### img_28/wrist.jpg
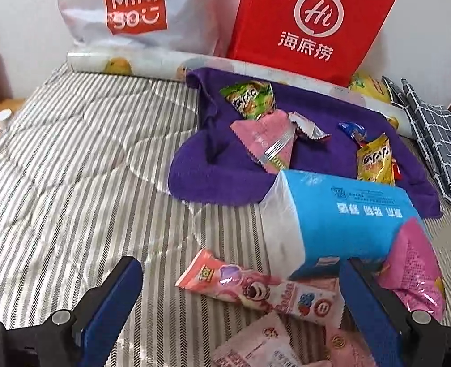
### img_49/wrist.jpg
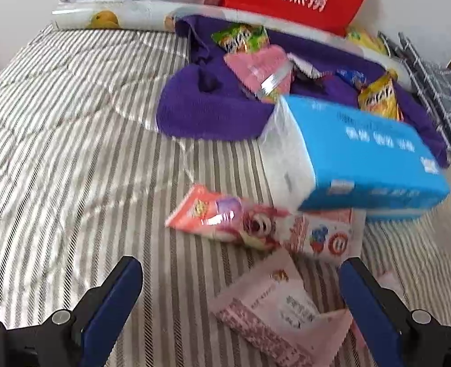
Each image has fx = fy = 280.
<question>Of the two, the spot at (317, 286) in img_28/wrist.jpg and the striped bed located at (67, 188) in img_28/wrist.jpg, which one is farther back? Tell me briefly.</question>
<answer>Looks like the striped bed located at (67, 188) in img_28/wrist.jpg.</answer>
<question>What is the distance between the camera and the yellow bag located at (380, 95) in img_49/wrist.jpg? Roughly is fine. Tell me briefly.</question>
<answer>Its depth is about 269 mm.</answer>
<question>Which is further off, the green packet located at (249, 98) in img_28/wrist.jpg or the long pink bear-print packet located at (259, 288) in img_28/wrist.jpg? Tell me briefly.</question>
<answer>That would be the green packet.</answer>
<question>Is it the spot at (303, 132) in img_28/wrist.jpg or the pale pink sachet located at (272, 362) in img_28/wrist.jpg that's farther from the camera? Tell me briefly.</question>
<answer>The spot at (303, 132) in img_28/wrist.jpg, it's more distant.</answer>
